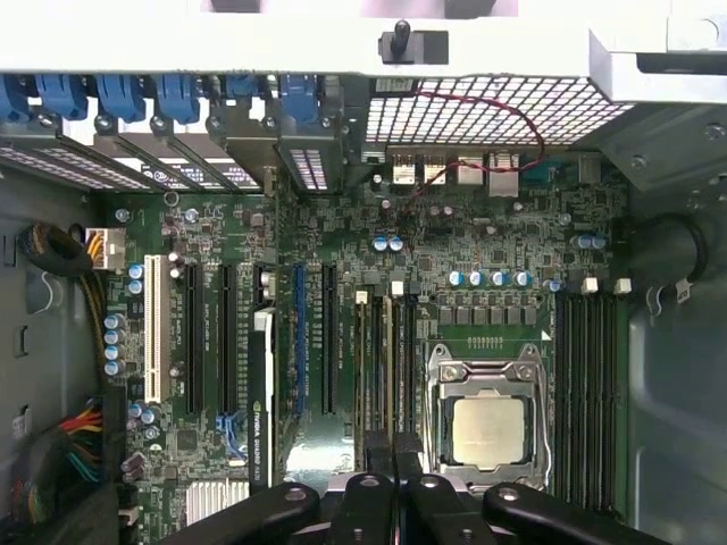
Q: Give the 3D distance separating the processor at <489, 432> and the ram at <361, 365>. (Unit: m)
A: roughly 0.087 m
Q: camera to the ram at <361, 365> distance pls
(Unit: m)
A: roughly 0.274 m
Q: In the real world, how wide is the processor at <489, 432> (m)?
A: roughly 0.044 m
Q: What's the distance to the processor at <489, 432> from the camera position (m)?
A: roughly 0.271 m
